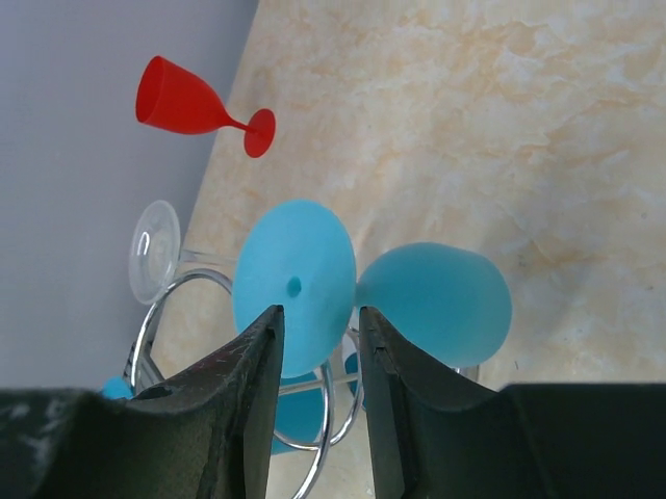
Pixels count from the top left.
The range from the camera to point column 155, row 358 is 76.7 cm.
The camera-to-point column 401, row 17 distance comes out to 45.2 cm.
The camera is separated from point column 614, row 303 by 29.3 cm.
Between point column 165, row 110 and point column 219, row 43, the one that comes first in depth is point column 165, row 110.
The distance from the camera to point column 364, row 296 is 22.1 cm.
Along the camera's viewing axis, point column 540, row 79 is 34.4 cm out.
